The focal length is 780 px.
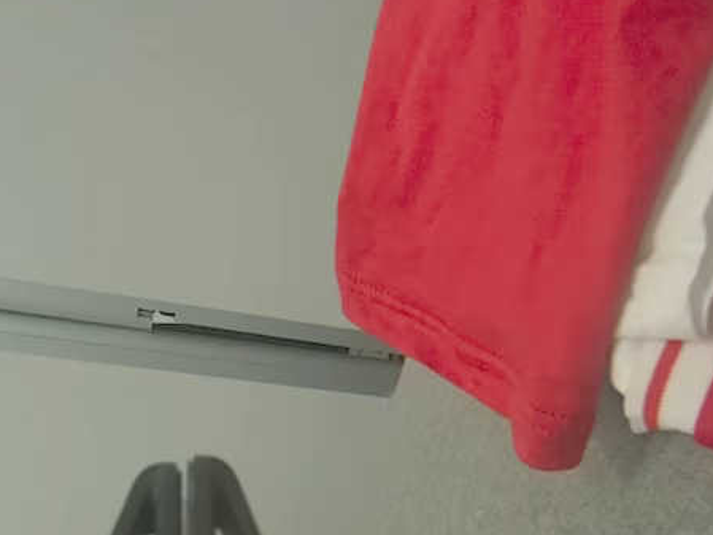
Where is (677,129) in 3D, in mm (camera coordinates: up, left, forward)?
(28, -66, 192)

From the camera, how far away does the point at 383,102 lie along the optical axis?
0.923 feet

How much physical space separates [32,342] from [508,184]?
1.934 ft

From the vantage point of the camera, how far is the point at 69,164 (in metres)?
0.67

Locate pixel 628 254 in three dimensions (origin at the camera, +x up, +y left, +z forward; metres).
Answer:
(0.002, -0.059, 0.197)

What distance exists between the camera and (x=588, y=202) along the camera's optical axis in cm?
20.5

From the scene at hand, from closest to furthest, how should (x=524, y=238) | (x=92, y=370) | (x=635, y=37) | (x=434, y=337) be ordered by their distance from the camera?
(x=635, y=37), (x=524, y=238), (x=434, y=337), (x=92, y=370)

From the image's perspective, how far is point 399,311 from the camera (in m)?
0.27

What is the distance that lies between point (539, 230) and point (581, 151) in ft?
0.07

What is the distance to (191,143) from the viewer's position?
0.69 meters

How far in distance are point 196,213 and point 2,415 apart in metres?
0.28

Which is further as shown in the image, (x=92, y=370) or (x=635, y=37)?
(x=92, y=370)

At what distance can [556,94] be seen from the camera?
0.718 ft

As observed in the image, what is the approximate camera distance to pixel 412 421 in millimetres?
391

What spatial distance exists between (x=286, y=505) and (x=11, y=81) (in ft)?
1.59

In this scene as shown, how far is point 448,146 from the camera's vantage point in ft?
0.85

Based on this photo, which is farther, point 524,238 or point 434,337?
point 434,337

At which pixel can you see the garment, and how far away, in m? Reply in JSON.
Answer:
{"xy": [586, 96], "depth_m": 0.210}
